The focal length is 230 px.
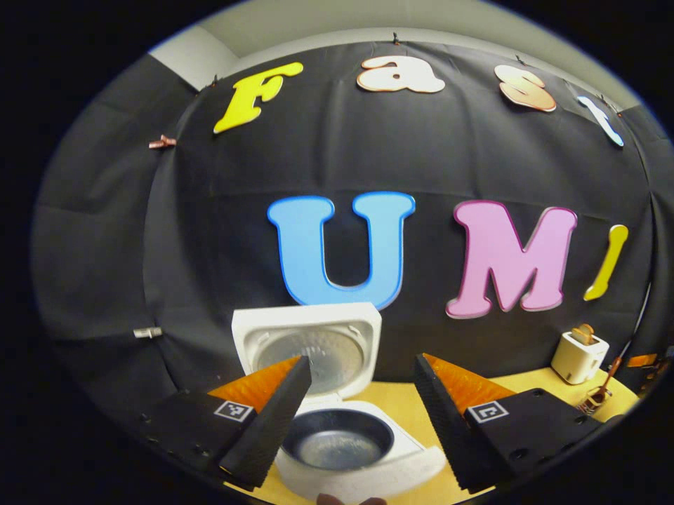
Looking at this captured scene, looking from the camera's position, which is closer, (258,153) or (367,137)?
(367,137)

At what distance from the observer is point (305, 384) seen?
0.424 ft

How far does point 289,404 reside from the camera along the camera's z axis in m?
0.094

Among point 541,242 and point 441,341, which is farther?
point 441,341

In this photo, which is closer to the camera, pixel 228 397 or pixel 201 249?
pixel 228 397

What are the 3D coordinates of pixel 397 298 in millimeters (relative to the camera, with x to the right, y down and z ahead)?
(130, 114, 468)

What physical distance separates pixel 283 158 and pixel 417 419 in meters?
0.819

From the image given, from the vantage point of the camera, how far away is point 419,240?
17.22 inches

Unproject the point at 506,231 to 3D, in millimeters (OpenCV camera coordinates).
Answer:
(352, -53, 373)

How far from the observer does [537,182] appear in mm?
329

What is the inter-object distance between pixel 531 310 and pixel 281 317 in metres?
0.551

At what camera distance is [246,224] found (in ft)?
1.758

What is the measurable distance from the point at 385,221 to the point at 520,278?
0.340 m

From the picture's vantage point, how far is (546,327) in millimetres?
368

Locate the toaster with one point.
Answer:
(578,356)

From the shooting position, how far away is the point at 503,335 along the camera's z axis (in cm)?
40.6

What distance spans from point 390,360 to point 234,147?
2.579 feet

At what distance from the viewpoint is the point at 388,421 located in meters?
0.302

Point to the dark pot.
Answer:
(336,440)
